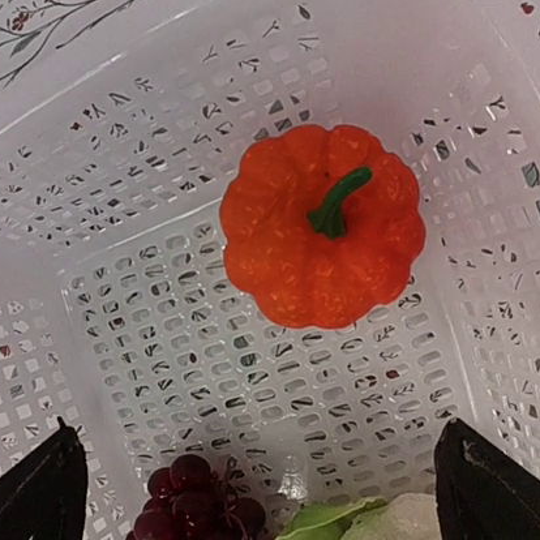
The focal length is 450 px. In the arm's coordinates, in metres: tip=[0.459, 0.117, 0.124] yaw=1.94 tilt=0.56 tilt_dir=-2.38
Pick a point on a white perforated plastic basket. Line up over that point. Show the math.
White perforated plastic basket: pixel (50, 282)
Where the gripper would land: (314, 351)
Error right in the image ≈ -0.146 m
Error up in the image ≈ 0.033 m
Image right, in the arm's axes = (cos(yaw), sin(yaw)) = (cos(1.94), sin(1.94)) = (-0.361, 0.933)
Image up, in the arm's axes = (-sin(yaw), cos(yaw)) = (-0.933, -0.361)
Move = error right × image right + error up × image up = -0.146 × (-0.361, 0.933) + 0.033 × (-0.933, -0.361) = (0.022, -0.148) m
Goal = tip + move = (0.459, 0.117) + (0.022, -0.148) = (0.481, -0.031) m
Distance to move = √(0.022² + (-0.148)²) = 0.150 m
Lined up already (within 0.02 m)? 0.150 ≥ 0.02, so no
